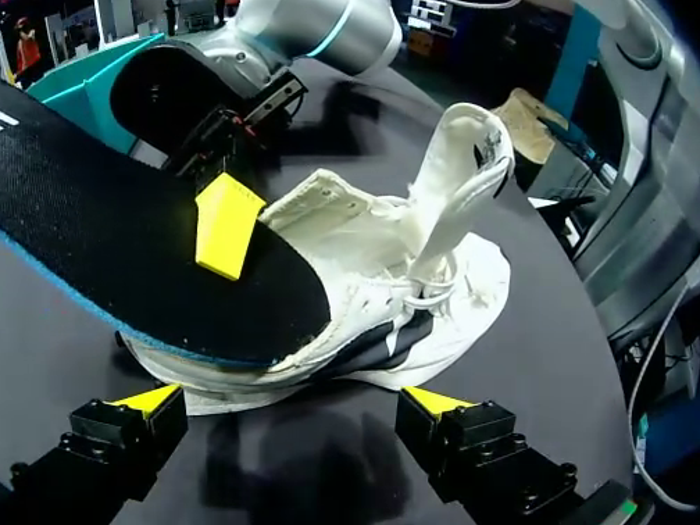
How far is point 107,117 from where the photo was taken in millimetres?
238

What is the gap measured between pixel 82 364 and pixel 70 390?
0.086ft

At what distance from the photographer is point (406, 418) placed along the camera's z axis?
10.1 cm

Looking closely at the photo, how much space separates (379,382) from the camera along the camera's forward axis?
0.624ft

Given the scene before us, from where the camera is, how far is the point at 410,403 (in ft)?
0.321

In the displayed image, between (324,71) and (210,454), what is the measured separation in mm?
777

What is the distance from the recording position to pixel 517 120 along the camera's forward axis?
5.717 ft

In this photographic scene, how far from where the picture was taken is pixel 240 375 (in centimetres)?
12.9

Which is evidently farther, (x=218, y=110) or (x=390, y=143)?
(x=390, y=143)

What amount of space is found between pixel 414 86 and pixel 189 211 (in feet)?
2.488

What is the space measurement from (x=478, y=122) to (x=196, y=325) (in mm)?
156

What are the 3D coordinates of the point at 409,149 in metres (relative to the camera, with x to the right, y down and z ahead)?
(0.093, -0.171, 0.417)

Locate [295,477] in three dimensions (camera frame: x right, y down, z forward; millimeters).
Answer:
(-30, 135, 147)

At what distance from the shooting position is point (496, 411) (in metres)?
0.076

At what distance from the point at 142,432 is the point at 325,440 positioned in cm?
13.5

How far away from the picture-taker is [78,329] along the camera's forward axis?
0.163 metres

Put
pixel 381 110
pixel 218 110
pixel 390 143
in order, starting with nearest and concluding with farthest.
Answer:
1. pixel 218 110
2. pixel 390 143
3. pixel 381 110

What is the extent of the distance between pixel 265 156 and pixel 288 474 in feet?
1.110

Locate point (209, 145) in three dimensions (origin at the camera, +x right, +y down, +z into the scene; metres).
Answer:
(-0.077, -0.068, 0.143)

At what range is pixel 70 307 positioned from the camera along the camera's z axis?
0.171 meters

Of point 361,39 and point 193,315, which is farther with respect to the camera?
point 361,39

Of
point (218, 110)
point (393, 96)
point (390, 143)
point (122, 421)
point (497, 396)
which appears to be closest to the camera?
point (122, 421)

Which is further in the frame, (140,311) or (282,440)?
(282,440)
